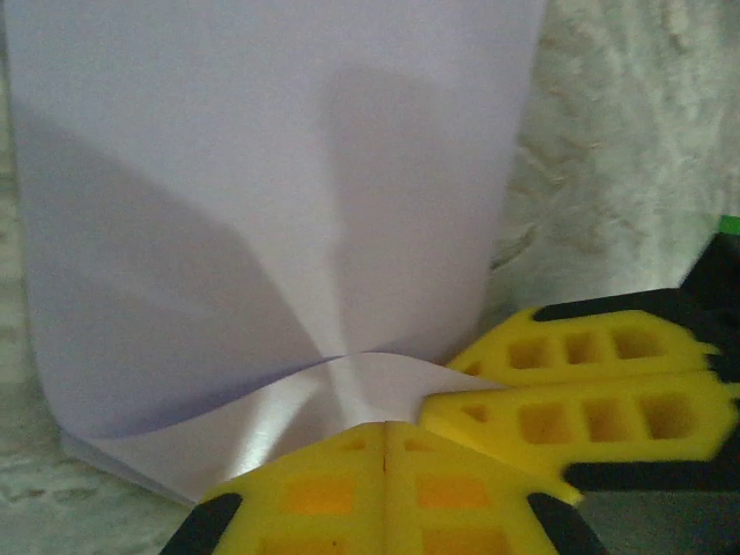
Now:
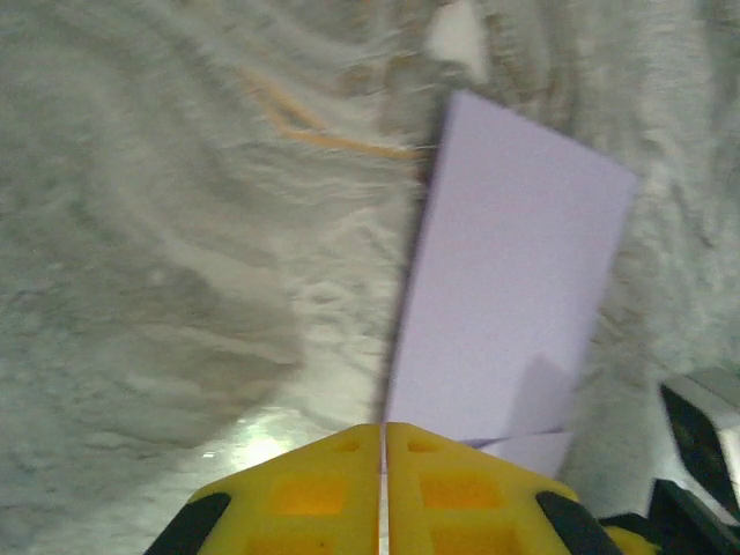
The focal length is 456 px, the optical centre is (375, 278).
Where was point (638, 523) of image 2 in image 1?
moved
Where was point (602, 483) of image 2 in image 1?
hidden
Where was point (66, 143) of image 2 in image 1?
out of view
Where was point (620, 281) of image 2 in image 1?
[549, 94]
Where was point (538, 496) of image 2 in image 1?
on the gripper
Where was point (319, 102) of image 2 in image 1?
out of view
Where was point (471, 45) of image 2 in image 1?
out of view
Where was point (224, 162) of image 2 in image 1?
out of view
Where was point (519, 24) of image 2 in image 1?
out of view
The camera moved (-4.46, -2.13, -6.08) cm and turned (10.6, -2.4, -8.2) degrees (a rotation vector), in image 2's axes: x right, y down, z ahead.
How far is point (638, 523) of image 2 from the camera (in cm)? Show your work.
In image 1: it moved, so can't triangulate
Depth ≈ 18.7 cm
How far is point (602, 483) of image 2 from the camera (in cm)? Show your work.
In image 1: hidden, so can't triangulate
Depth ≈ 22.7 cm
